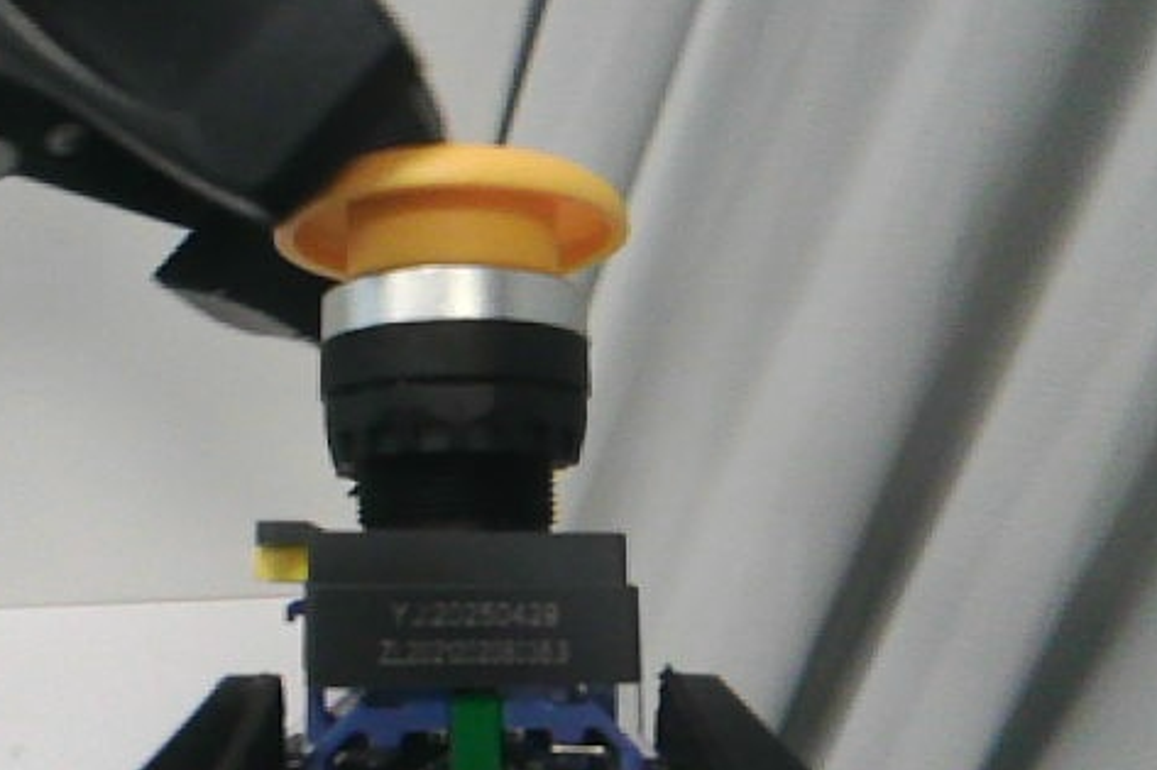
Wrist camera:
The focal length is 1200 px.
the yellow cap at pixel (429, 204) max extent (m)	0.035
required jaw opening for the yellow cap at pixel (429, 204) (m)	0.012
